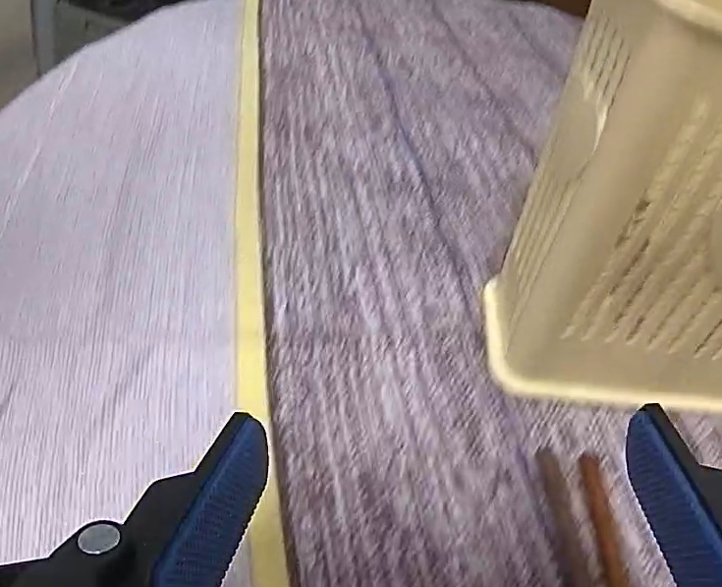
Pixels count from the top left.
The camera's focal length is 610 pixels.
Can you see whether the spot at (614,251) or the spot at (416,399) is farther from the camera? spot at (416,399)
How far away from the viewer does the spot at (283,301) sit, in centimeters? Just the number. 23.7
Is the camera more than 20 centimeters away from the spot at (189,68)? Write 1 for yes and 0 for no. 1
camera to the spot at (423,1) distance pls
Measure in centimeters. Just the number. 51.7
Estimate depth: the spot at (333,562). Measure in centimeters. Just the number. 16.8
